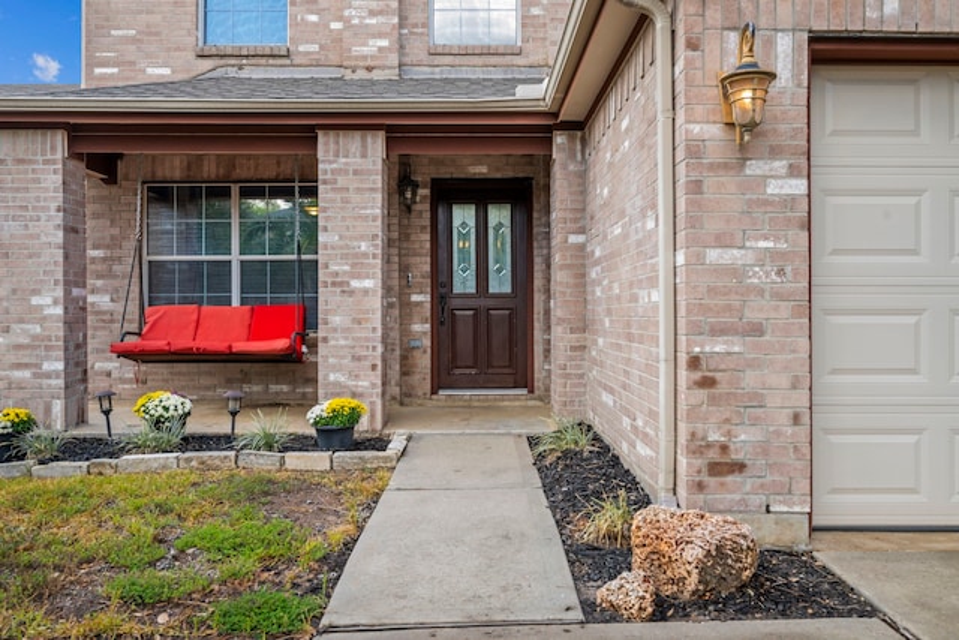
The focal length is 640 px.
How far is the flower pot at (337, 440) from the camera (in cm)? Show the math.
Opposite edges: (316, 440), (354, 439)
Physical span ≈ 28.0 cm
Span in pixels = √((354 - 316)² + (440 - 439)²) = 38 px
Depth = focal length · physical span / span in pixels = 640 · 28.0 / 38 = 471.6 cm
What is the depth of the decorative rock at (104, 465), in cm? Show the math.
Opposite edges: (87, 466), (116, 466)
Physical span ≈ 19.6 cm
Span in pixels = 116 - 87 = 29 px
Depth = focal length · physical span / span in pixels = 640 · 19.6 / 29 = 432.6 cm
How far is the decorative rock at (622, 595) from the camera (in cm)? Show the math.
Opposite edges: (596, 595), (656, 595)
Physical span ≈ 22.2 cm
Span in pixels = 656 - 596 = 60 px
Depth = focal length · physical span / span in pixels = 640 · 22.2 / 60 = 236.8 cm
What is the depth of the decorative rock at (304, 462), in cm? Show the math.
Opposite edges: (284, 461), (332, 461)
Physical span ≈ 33.5 cm
Span in pixels = 332 - 284 = 48 px
Depth = focal length · physical span / span in pixels = 640 · 33.5 / 48 = 446.7 cm
